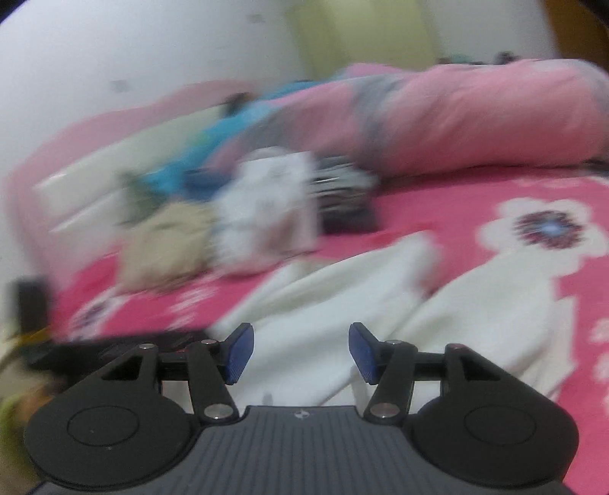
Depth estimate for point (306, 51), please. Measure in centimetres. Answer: 183.0 cm
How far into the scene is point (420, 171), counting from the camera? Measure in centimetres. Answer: 57.6 cm
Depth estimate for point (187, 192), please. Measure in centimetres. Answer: 63.6 cm
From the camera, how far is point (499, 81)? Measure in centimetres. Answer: 40.6 cm
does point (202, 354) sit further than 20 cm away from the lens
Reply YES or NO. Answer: NO
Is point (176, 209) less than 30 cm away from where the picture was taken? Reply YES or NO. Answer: NO
